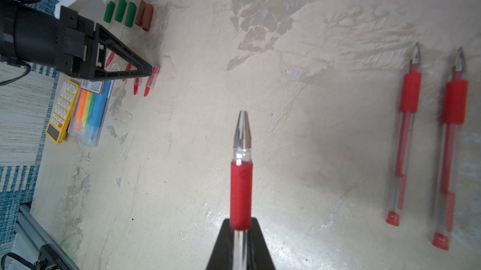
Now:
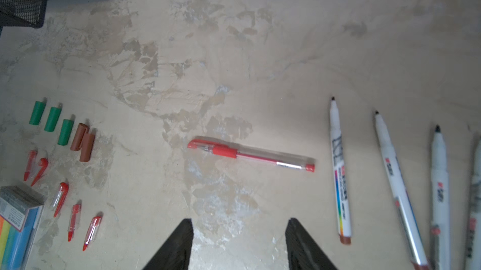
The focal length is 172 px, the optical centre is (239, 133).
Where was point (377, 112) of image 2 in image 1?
out of view
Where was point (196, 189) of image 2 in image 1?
[243, 10]
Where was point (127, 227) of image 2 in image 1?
[180, 68]
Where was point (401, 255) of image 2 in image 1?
out of view
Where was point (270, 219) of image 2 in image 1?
[321, 4]
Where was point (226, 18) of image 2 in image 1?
out of view
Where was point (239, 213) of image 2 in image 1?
[287, 13]
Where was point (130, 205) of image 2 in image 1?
[183, 49]
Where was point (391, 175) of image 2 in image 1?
out of view
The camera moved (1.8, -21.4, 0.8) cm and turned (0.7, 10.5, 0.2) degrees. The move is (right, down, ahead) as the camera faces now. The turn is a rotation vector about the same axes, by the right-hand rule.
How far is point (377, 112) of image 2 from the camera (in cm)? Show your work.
Same point in image 1: out of view, so can't triangulate
Estimated depth: about 16.9 cm
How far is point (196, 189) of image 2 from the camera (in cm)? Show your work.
Same point in image 1: (243, 10)
Lens distortion: small, but non-square pixels can throw off triangulation
Estimated depth: about 21.7 cm
